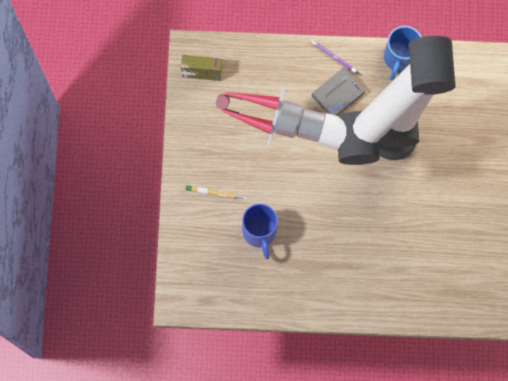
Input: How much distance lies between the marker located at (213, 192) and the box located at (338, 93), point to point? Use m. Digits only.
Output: 0.34
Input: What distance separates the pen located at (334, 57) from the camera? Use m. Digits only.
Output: 2.89
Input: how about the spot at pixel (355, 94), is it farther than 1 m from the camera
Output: Yes
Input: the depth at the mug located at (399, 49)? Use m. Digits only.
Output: 2.90
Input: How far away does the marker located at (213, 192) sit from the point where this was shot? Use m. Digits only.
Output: 2.82
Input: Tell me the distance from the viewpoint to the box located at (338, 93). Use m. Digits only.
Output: 2.85
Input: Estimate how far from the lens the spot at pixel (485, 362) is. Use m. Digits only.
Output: 3.41
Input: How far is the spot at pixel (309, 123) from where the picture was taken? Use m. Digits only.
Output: 2.53
